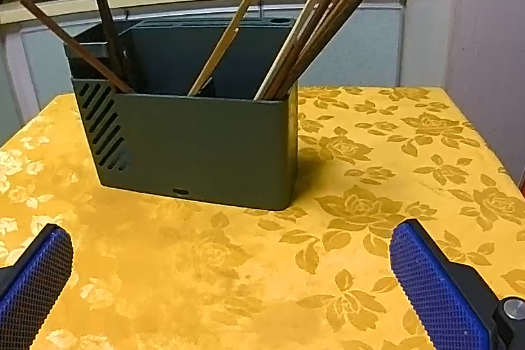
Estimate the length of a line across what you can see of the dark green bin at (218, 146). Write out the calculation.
Physical size ≈ 17.5 cm
Edges: (181, 19), (181, 198)
Size in pixels = 198 - 19 = 179 px
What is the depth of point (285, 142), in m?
0.333
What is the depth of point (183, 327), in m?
0.255
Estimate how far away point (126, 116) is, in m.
0.363
